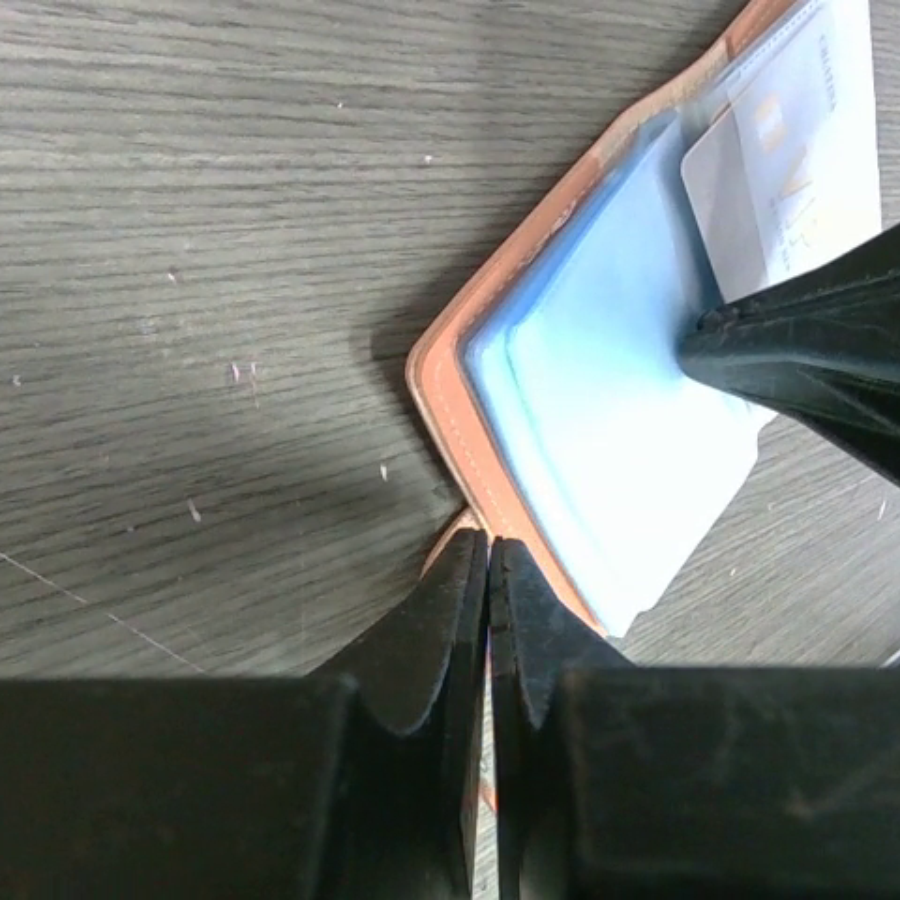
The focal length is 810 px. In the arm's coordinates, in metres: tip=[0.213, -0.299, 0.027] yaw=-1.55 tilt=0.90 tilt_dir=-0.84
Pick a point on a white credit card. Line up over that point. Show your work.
White credit card: pixel (782, 164)
Spot straight below the gripper: (439, 531)
Gap right in the image ≈ 0.085 m
Gap up in the image ≈ 0.068 m
Image right, in the arm's axes = (cos(yaw), sin(yaw)) = (cos(-1.55), sin(-1.55)) = (0.021, -1.000)
Image up, in the arm's axes = (-sin(yaw), cos(yaw)) = (1.000, 0.021)
Move = gap right × image right + gap up × image up = 0.085 × (0.021, -1.000) + 0.068 × (1.000, 0.021) = (0.070, -0.084) m
New position = tip + move = (0.213, -0.299) + (0.070, -0.084) = (0.283, -0.383) m
Distance to move = √(0.070² + (-0.084)²) = 0.109 m
Lined up already (within 0.02 m)? 0.109 ≥ 0.02, so no
